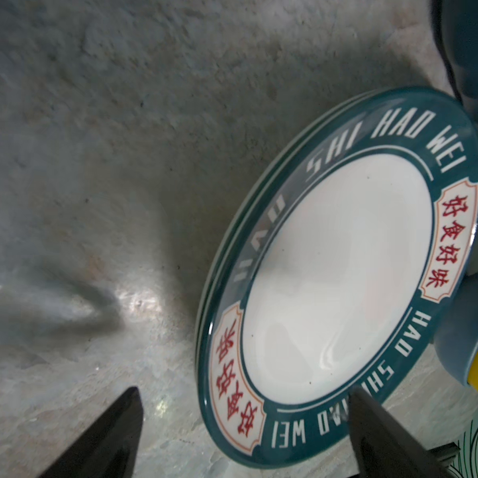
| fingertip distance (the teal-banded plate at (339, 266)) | 9 cm |
